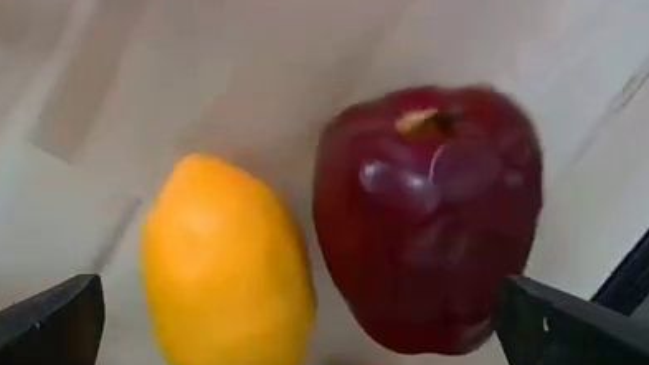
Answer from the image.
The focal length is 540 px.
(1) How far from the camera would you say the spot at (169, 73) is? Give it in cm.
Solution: about 17 centimeters
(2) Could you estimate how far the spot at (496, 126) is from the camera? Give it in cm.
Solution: about 15 centimeters
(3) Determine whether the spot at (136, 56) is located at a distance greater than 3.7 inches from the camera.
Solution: yep
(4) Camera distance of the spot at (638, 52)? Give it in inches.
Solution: about 8 inches
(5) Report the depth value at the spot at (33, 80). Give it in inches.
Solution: about 6 inches
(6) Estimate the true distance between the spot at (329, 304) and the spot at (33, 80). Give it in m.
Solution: about 0.14 meters
